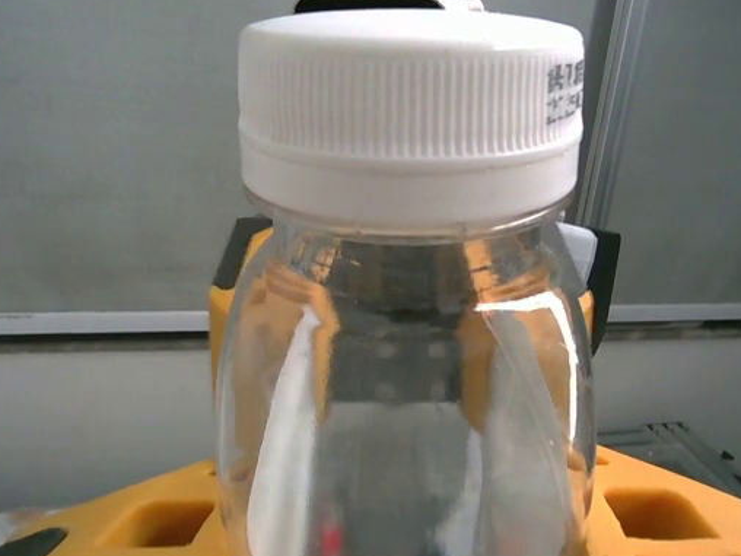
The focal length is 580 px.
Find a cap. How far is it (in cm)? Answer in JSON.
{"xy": [412, 98], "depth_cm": 5.3}
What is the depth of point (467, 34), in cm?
5.4
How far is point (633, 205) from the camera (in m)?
0.86
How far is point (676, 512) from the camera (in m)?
0.07
